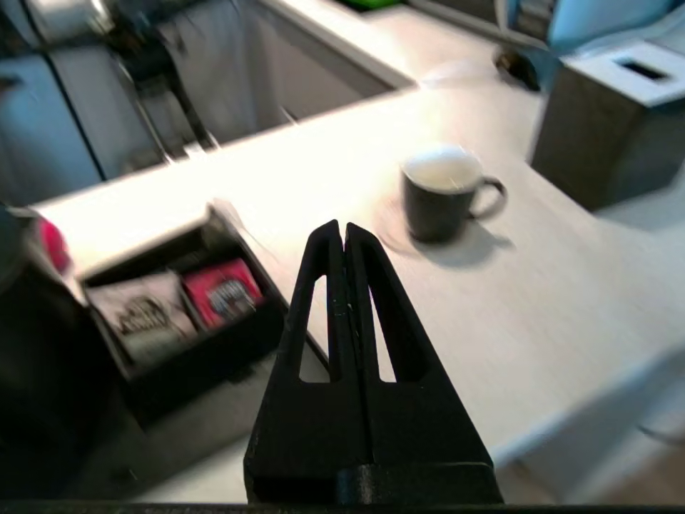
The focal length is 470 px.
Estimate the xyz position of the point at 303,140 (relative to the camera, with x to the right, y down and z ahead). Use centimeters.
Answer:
(-6.4, -18.9, 76.8)

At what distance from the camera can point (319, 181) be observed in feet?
2.27

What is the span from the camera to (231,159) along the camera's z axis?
2.430 feet

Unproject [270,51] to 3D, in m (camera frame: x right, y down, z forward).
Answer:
(-0.248, -0.702, 1.588)

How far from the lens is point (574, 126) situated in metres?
0.60

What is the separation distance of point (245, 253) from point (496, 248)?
0.31m

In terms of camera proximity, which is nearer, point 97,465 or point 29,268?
point 29,268

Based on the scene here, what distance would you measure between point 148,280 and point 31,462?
19.9cm

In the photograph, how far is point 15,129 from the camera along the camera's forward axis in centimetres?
154.0

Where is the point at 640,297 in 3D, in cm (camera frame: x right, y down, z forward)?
(31.9, 4.4, 52.7)

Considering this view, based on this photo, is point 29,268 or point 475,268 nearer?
point 29,268

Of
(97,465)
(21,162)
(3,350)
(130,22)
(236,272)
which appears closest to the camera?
(3,350)

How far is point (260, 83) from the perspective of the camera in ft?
5.97

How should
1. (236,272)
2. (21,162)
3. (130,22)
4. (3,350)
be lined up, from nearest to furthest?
(3,350) < (236,272) < (130,22) < (21,162)

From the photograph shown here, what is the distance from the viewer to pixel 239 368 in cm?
47.6

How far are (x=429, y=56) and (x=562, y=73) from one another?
0.43 meters

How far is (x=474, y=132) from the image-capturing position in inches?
30.13

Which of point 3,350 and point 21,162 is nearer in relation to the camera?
point 3,350

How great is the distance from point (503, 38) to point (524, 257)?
605mm

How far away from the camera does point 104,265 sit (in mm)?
452

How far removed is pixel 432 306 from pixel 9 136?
168.7 centimetres

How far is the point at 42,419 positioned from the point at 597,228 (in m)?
0.64

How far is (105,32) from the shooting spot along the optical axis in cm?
130.2
